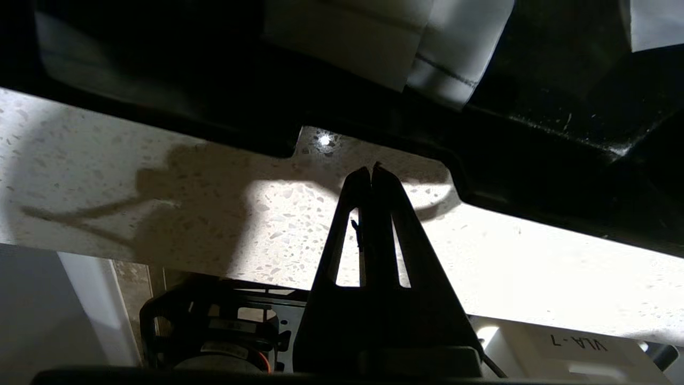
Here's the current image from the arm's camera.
### whats closer to the camera pixel (518, 246) or pixel (543, 318)
pixel (518, 246)

### how far apart pixel (288, 331) and pixel (16, 224)
[mm] Digits only.
222

### what depth is pixel (16, 224) at
[mm] Digits only.
173

### Compute the depth of pixel (391, 129) in camera coordinates. [mm] Digits only.
91

### How far off is pixel (288, 331) from whoever took this picture, in mm? Digits only.
326

